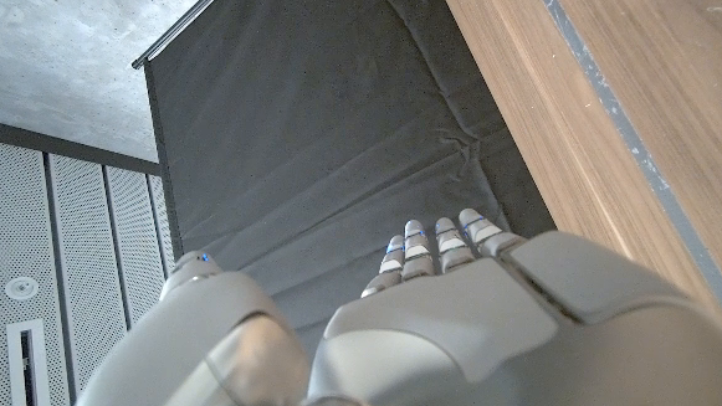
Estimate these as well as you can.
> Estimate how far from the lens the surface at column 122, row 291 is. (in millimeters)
The depth is 1231 millimeters.
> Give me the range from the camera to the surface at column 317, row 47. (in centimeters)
70.0 centimeters or so.
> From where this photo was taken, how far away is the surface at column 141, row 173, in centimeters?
It's roughly 150.3 centimeters from the lens.
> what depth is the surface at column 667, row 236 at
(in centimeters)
23.1 centimeters.
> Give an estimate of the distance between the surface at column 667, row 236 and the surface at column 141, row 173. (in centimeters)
It's about 191.6 centimeters.
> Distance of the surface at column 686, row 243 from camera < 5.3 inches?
no
